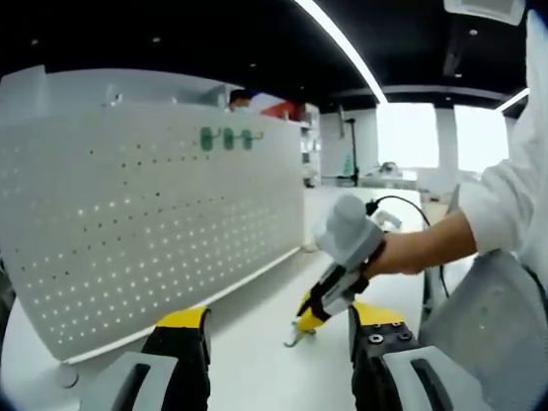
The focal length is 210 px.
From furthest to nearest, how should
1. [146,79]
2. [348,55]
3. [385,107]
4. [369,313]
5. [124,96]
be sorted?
[385,107] → [348,55] → [146,79] → [124,96] → [369,313]

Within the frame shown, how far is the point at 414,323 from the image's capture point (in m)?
0.256

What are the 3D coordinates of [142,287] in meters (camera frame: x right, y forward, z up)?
(-0.213, 0.272, -0.130)

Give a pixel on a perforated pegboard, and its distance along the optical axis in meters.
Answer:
[135,215], 0.265 meters

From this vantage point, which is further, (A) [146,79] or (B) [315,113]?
(B) [315,113]

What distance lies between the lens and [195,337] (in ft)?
0.238

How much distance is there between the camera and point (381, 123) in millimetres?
4519

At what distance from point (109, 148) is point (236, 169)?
0.250 m

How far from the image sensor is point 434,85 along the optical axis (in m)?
2.887

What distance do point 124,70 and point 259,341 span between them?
3173 mm

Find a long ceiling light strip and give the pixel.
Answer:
[326, 25]

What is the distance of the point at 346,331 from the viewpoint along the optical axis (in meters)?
0.280

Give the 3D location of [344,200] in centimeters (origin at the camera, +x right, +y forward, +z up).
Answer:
(7.6, 21.9, 0.6)

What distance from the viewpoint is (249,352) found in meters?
0.255

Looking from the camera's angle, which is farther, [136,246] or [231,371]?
[136,246]

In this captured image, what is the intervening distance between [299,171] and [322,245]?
1.284ft

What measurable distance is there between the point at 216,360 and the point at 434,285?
0.943 metres

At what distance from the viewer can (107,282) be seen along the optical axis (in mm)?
224

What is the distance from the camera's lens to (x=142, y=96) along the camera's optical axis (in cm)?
211.2
